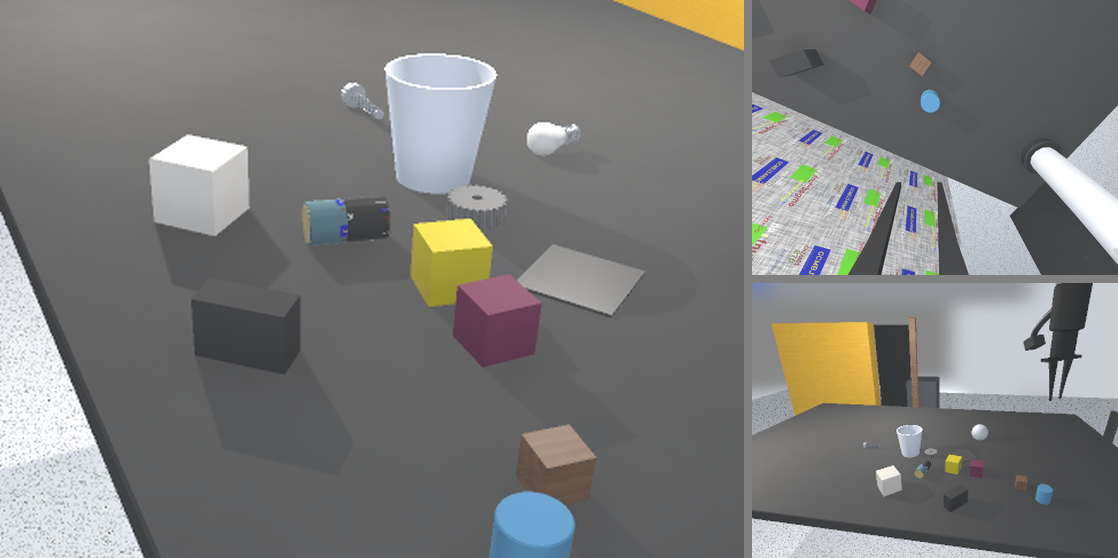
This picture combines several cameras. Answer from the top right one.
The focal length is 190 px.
The up/down move of the end effector in its own frame that lines it up with the block at (x=920, y=64) is 2 inches up.
Measured along the approach axis, the fingertips are short of the cylinder by 9 inches.
